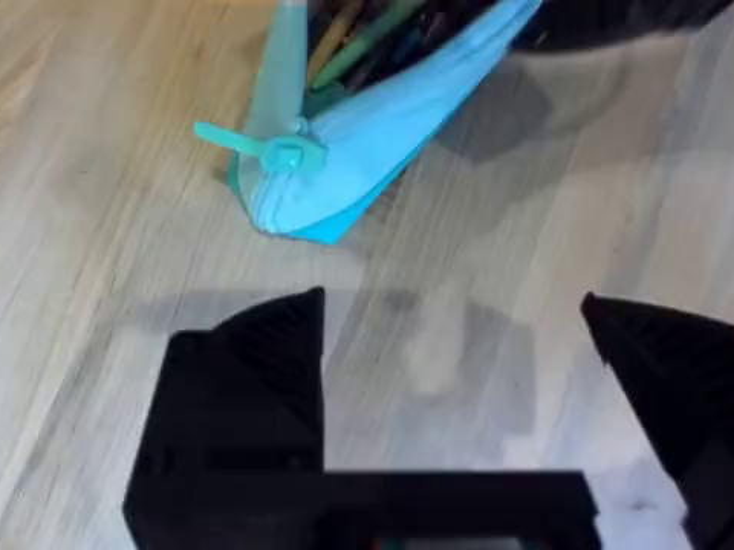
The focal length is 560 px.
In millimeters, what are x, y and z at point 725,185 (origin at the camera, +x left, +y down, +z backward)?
(-227, -57, -372)

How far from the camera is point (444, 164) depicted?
1.151 feet

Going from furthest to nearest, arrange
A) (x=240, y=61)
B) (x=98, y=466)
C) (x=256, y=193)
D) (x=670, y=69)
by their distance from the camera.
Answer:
(x=670, y=69) > (x=240, y=61) > (x=98, y=466) > (x=256, y=193)

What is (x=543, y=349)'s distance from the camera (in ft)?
1.131

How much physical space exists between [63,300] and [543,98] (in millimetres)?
319

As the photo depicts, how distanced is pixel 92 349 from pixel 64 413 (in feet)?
0.128

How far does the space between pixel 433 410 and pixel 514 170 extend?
15.6 cm

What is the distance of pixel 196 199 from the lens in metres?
0.331

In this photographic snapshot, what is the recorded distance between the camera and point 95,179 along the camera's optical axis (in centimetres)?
32.5

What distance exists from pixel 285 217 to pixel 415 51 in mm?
125

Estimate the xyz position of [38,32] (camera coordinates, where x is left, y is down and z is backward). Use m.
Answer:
(0.202, -0.149, -0.331)

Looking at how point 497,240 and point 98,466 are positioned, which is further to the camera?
point 497,240

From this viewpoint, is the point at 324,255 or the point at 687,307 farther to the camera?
the point at 687,307

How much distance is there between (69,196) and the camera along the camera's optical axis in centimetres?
32.2

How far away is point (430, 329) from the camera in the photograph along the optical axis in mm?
338

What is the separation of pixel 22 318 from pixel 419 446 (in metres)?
0.244

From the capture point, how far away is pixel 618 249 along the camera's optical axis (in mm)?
358

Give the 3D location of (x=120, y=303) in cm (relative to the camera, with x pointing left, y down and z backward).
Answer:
(14.5, 1.7, -31.8)

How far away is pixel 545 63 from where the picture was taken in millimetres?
366

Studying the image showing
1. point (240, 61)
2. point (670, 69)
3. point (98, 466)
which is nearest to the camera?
point (98, 466)

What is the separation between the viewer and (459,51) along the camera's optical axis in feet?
0.897

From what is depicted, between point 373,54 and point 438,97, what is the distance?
6.1 centimetres

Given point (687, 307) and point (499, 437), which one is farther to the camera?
point (687, 307)
